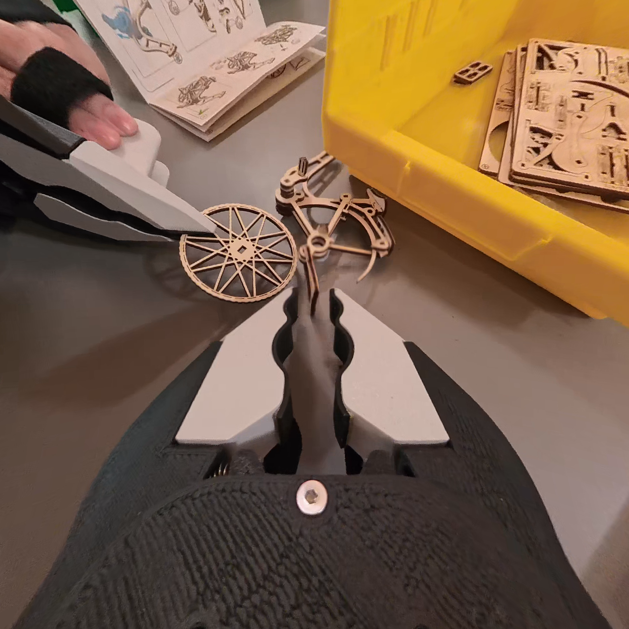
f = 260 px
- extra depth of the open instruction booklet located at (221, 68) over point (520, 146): 2.8 inches
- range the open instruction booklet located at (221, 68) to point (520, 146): 10.6 inches
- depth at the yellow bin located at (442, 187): 5.5 inches
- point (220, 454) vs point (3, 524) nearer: point (220, 454)
